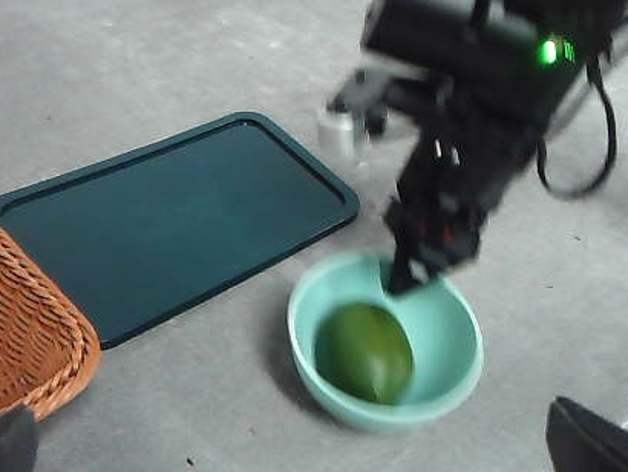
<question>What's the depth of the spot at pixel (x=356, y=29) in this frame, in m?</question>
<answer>The range from the camera to the spot at pixel (x=356, y=29) is 0.817 m.</answer>
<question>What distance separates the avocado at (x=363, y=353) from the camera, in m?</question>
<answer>The range from the camera to the avocado at (x=363, y=353) is 0.434 m.</answer>
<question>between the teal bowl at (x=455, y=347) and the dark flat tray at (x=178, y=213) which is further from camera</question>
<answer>Of the teal bowl at (x=455, y=347) and the dark flat tray at (x=178, y=213), the more remote from the camera is the dark flat tray.</answer>
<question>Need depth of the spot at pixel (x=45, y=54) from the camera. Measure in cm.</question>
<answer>The distance between the lens and the spot at pixel (x=45, y=54) is 68.0 cm.</answer>
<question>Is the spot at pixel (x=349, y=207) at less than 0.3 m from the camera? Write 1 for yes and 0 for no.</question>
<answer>0</answer>
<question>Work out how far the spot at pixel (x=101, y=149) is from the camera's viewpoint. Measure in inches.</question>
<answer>In this image, the depth of the spot at pixel (x=101, y=149) is roughly 23.4 in.</answer>
